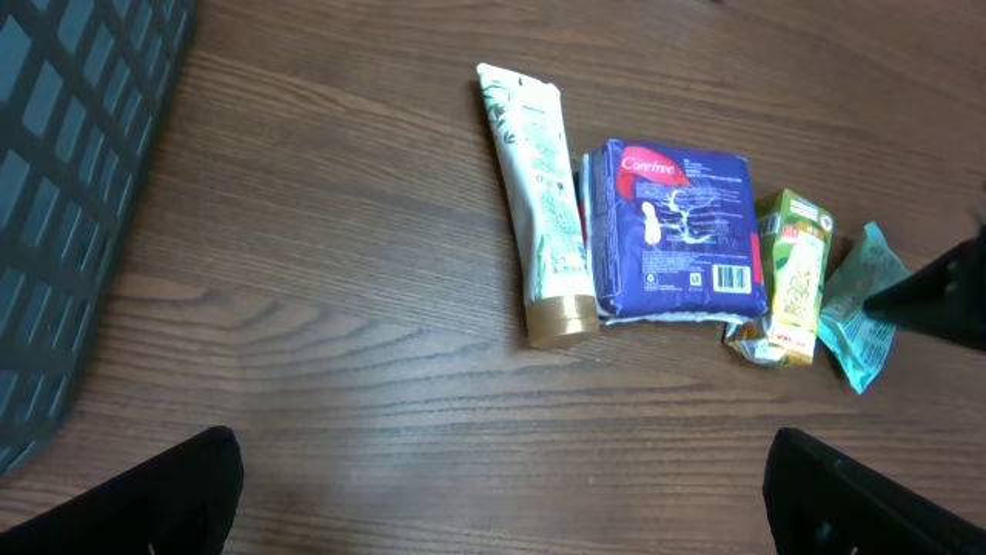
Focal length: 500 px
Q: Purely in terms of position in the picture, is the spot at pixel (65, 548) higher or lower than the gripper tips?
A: lower
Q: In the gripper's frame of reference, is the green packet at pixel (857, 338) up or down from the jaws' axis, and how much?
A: 0.150 m down
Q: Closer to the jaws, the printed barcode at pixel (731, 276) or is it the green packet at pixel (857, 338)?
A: printed barcode
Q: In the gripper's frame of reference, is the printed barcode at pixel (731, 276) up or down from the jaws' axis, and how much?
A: 0.081 m down
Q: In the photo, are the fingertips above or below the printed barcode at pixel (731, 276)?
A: below
